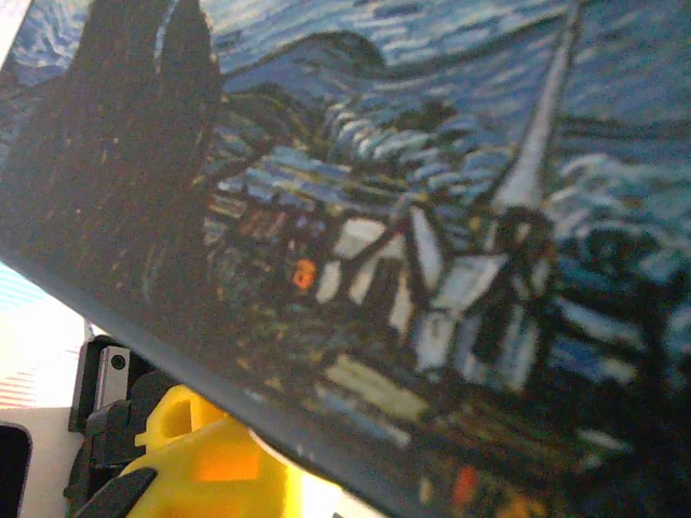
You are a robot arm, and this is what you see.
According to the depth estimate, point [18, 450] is 11.8cm from the camera.
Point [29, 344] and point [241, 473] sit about 67.3cm from each other.
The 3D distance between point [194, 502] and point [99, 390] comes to 11.7cm.
